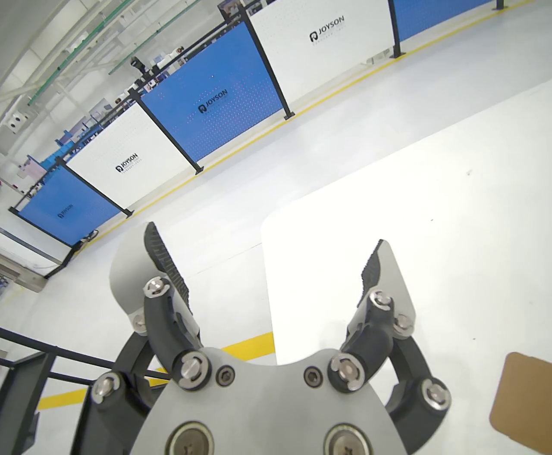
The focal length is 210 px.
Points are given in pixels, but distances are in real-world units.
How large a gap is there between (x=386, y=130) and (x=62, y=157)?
368.5 cm

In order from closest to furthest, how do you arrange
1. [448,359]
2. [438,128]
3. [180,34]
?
1. [448,359]
2. [438,128]
3. [180,34]

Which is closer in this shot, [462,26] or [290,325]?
[290,325]

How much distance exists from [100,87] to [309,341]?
212.71 inches

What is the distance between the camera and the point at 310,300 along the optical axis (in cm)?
31.3

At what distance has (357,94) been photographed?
2041mm

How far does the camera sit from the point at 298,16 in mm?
1859

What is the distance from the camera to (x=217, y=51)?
1985 mm

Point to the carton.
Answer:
[524, 401]

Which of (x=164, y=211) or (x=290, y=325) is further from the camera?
(x=164, y=211)

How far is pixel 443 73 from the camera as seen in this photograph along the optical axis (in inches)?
64.01

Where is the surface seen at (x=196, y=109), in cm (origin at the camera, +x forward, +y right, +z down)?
(232.1, -82.6, -142.3)

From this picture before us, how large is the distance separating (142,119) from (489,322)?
10.158 ft

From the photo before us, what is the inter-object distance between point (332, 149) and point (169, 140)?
6.552 feet

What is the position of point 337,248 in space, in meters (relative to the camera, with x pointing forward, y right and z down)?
(0.347, 0.115, 0.026)

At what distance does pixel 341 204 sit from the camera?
0.407m

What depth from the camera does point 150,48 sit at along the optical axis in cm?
362.6

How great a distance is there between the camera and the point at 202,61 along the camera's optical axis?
2036 millimetres
